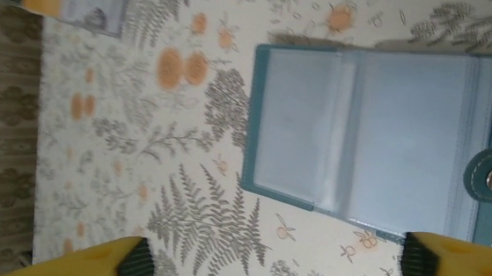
Operator: Determine whether the teal-blue card holder at (x=388, y=143) is positioned to the right of the gripper in the frame. Return a boolean.
Robot: true
Operator: In the approach direction, what's the distance between the fingertips and the teal-blue card holder at (x=388, y=143)?
Robot: 9.3cm
